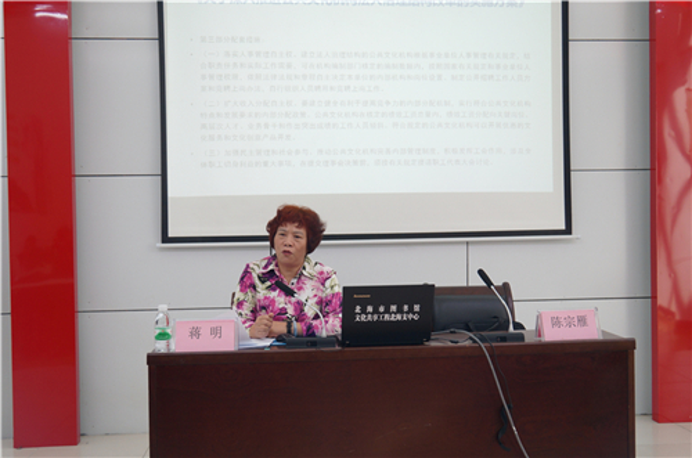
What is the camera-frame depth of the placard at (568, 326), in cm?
280.3
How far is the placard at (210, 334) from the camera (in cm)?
268.5
